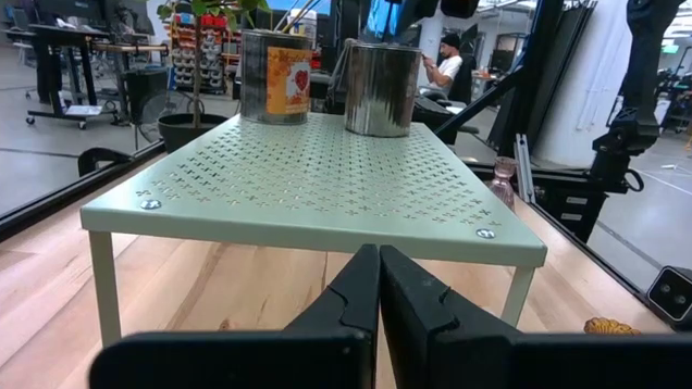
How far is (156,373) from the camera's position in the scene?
36 millimetres

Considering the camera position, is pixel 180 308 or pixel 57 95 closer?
pixel 180 308

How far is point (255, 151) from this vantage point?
28.0 centimetres

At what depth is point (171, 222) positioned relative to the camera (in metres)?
0.173

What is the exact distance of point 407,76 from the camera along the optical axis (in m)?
0.355

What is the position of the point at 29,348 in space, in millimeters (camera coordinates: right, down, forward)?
(-234, 114, 259)

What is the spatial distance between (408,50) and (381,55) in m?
0.027

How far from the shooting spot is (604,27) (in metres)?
3.186

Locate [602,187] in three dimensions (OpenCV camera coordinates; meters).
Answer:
(0.585, -0.016, 0.794)

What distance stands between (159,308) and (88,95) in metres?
4.122

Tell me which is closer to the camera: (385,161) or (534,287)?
(385,161)

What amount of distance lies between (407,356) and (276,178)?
17.4 cm

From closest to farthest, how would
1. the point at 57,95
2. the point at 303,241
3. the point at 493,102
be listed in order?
1. the point at 303,241
2. the point at 493,102
3. the point at 57,95

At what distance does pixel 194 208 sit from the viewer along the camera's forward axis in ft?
0.597

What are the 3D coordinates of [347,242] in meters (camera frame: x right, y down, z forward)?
(0.001, 0.025, 0.179)

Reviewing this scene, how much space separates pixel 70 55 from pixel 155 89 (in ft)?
2.790

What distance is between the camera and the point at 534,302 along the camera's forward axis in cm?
37.5

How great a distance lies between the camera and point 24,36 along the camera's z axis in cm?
322.7

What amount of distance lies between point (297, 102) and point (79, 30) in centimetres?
400.2

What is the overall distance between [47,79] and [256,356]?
4556 millimetres

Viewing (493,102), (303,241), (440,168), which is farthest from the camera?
(493,102)

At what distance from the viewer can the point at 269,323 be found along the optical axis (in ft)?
1.004

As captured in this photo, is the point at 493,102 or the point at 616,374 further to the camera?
the point at 493,102
